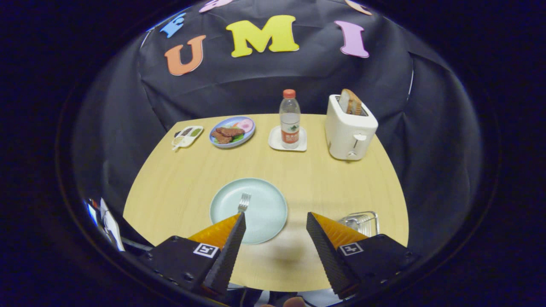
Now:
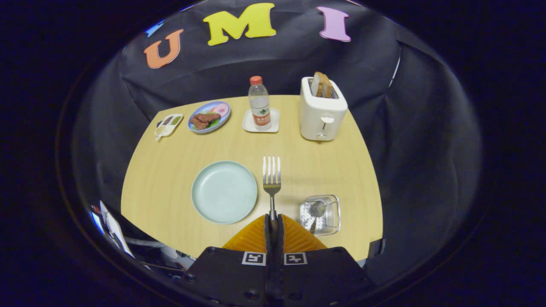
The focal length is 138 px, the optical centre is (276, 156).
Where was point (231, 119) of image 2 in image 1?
[256, 136]
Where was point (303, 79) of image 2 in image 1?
[331, 96]
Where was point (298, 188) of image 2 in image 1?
[329, 209]
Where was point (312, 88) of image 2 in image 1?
[341, 105]
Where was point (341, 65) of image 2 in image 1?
[361, 83]
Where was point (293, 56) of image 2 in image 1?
[317, 74]
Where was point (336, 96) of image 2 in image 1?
[365, 113]
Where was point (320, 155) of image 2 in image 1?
[350, 174]
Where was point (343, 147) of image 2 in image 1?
[370, 166]
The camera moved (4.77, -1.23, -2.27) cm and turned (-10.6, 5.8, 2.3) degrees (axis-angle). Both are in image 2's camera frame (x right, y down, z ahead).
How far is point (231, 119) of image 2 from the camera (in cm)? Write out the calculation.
Match in image 1: (256, 136)
Lens distortion: too large to triangulate
Depth by eye ≈ 53.9 cm
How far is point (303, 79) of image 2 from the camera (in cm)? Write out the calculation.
Match in image 1: (331, 96)
Lens distortion: too large to triangulate
Depth by eye ≈ 41.3 cm
